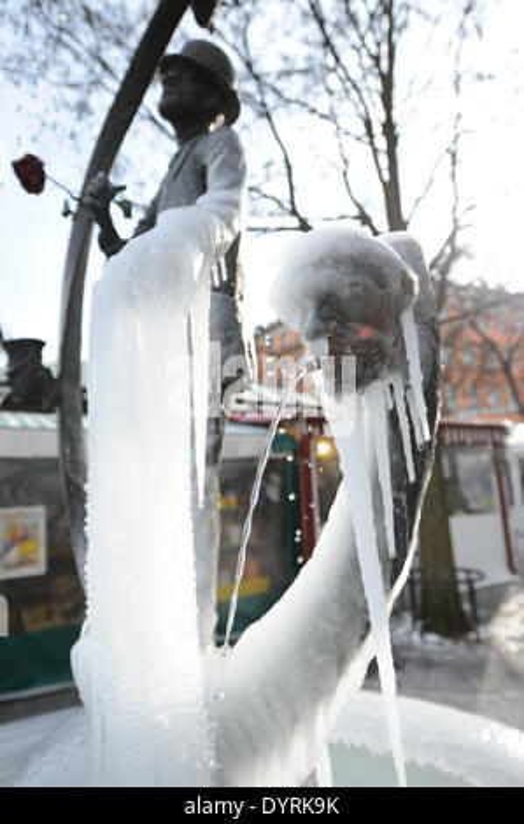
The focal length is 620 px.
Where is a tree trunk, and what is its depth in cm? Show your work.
Pixel: (439, 563)
Edge pixels: (437, 444), (444, 635)
Size in the image = sqrt((444 - 437)**2 + (635 - 444)**2) = 191 px
True size ~ 153.5 cm
Distance = focal length * true size / size in the image = 620 * 153.5 / 191 = 498.3 cm
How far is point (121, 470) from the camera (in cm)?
94.1
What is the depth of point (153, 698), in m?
0.942
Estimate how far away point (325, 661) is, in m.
1.056
